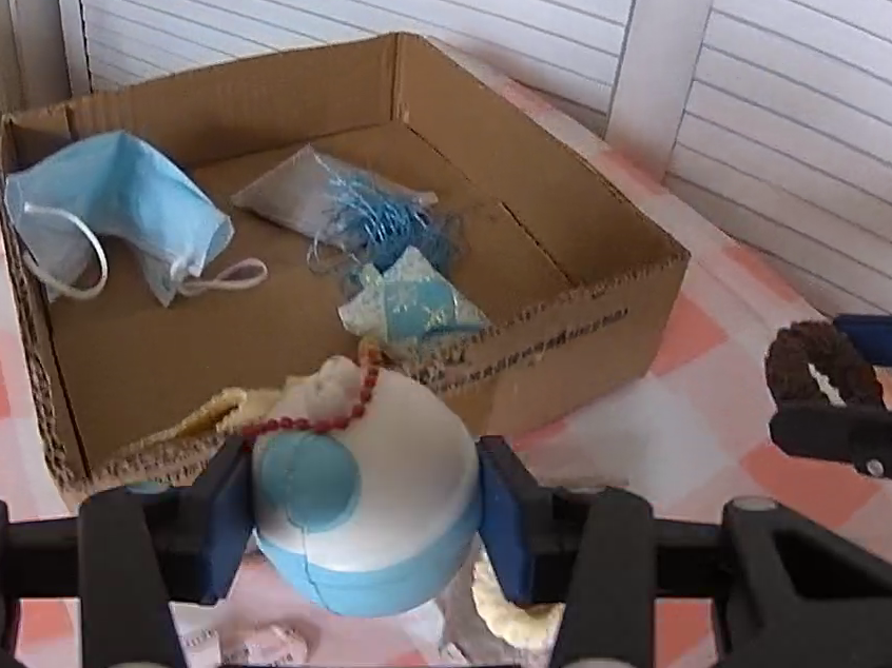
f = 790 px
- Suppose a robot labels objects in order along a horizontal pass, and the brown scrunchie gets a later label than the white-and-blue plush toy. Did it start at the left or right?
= left
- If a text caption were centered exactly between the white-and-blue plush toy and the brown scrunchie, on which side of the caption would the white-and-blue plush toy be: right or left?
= left
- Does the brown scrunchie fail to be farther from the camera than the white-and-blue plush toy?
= no
